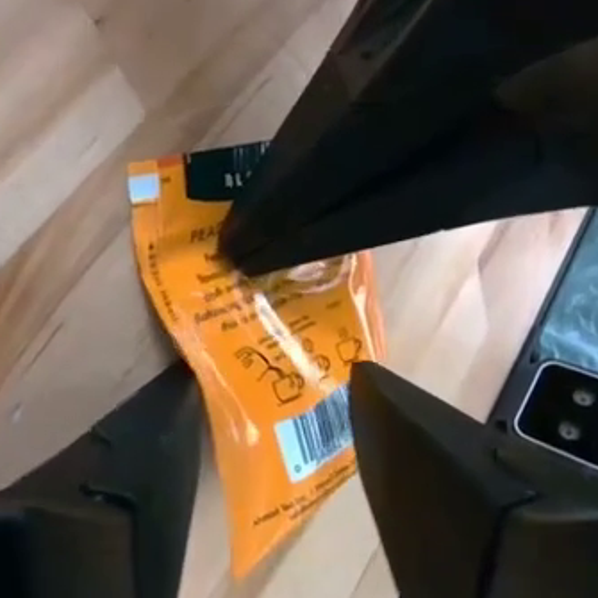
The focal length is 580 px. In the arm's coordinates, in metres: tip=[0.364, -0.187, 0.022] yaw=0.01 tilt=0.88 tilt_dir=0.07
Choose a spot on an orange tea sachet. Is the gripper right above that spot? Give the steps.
Orange tea sachet: at (263, 348)
Going straight down, the gripper lands at: (278, 387)
Offset right in the image ≈ 0.000 m
Offset up in the image ≈ 0.007 m
Image right, in the arm's axes = (cos(yaw), sin(yaw)) = (cos(0.01), sin(0.01)) = (1.000, 0.010)
Image up, in the arm's axes = (-sin(yaw), cos(yaw)) = (-0.010, 1.000)
Move = offset right · image right + offset up · image up = 0.000 · (1.000, 0.010) + 0.007 · (-0.010, 1.000) = (0.000, 0.007) m
New position = tip + move = (0.364, -0.187) + (0.000, 0.007) = (0.364, -0.180) m
Length of the move = √(0.000² + 0.007²) = 0.007 m
Lined up (within 0.02 m)? 0.007 < 0.02, so yes
